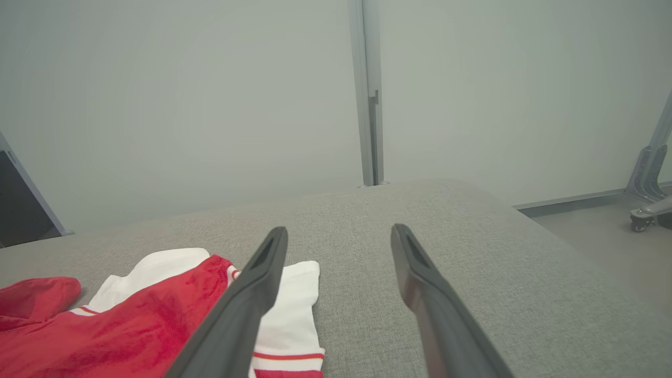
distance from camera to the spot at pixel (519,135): 796 mm
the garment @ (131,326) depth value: 214 mm
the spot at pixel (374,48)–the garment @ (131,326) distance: 717 mm
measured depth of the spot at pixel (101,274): 319 mm
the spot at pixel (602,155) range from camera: 857 mm
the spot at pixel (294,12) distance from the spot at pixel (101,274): 639 mm
